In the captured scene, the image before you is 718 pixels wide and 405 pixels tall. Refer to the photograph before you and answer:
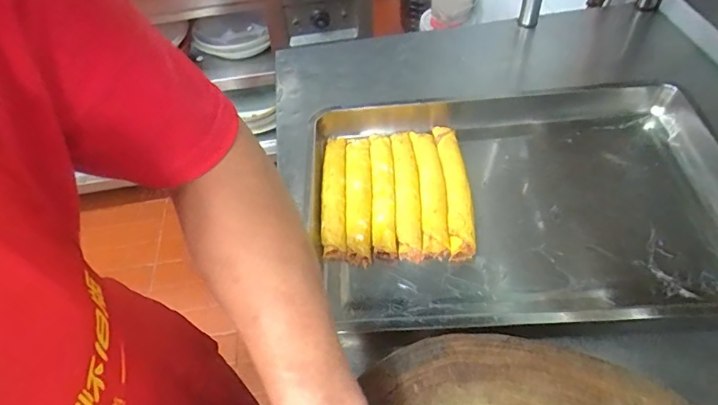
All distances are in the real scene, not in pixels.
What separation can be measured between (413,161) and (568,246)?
9.99 inches

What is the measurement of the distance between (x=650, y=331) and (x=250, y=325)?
1.692 feet

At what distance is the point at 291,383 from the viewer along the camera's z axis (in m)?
0.31

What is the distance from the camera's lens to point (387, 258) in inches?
24.64

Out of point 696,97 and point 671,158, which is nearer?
point 671,158

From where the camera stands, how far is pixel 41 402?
0.738ft

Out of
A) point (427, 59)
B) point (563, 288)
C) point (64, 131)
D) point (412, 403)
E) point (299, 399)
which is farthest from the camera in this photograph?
point (427, 59)

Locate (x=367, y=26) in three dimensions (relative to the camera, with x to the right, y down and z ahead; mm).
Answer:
(24, -501, 1325)

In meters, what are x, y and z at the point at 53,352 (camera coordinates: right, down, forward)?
(-0.152, 0.074, 0.230)

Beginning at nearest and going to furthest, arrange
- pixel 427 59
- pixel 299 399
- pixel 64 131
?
1. pixel 64 131
2. pixel 299 399
3. pixel 427 59

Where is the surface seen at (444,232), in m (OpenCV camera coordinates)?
(0.115, 0.040, 0.625)

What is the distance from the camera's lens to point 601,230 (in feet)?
2.12

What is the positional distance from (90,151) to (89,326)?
0.10 m

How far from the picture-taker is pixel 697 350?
553mm

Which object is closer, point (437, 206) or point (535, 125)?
point (437, 206)

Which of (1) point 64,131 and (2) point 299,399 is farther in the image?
(2) point 299,399

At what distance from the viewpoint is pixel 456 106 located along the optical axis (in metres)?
0.79

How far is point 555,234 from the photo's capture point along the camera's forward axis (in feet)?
2.25

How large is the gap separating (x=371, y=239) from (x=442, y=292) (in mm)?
118

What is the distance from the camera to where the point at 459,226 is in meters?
0.63

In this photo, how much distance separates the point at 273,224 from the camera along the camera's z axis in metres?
0.34

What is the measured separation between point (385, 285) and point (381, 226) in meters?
0.08
